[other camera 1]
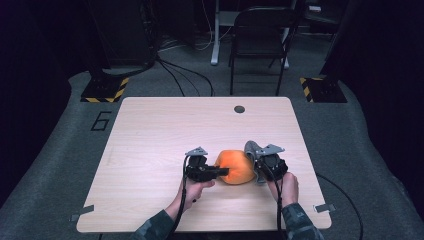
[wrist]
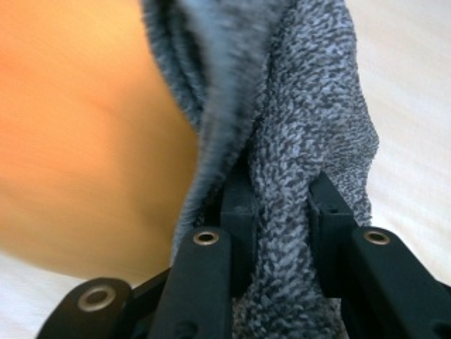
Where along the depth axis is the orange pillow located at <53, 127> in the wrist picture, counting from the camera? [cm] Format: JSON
{"result_cm": 19.8}
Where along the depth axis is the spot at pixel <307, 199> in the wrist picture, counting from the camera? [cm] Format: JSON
{"result_cm": 8.3}
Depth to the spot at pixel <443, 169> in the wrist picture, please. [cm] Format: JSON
{"result_cm": 21.7}
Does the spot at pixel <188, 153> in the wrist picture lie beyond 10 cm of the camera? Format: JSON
{"result": true}
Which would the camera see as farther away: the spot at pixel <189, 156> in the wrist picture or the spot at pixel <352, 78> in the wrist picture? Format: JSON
{"result": "spot at pixel <189, 156> in the wrist picture"}
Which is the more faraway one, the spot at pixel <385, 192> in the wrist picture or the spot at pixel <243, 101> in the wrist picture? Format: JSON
{"result": "spot at pixel <385, 192> in the wrist picture"}
